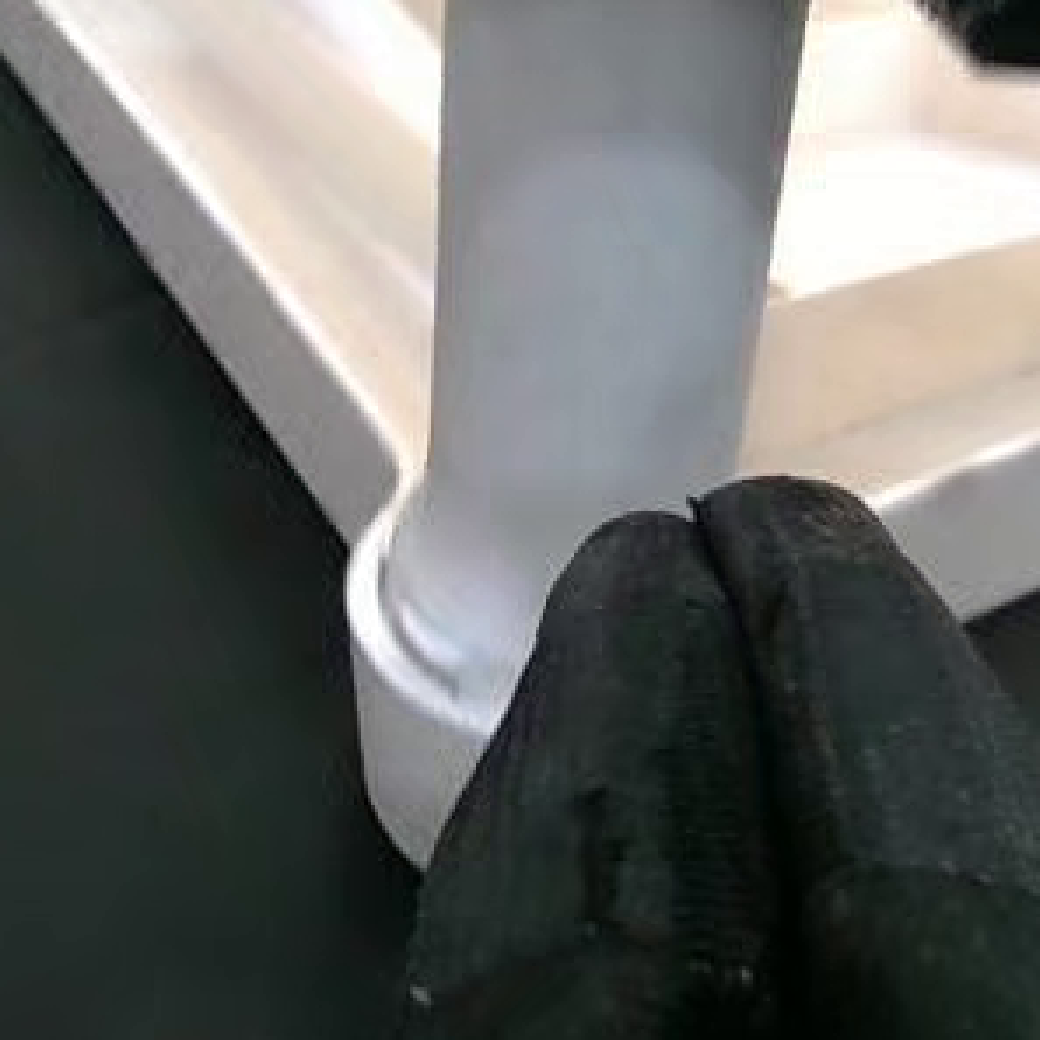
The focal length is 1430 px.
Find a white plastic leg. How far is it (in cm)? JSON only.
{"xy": [621, 61], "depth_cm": 11.2}
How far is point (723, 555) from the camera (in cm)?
8.6
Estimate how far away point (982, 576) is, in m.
0.212
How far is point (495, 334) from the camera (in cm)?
13.1
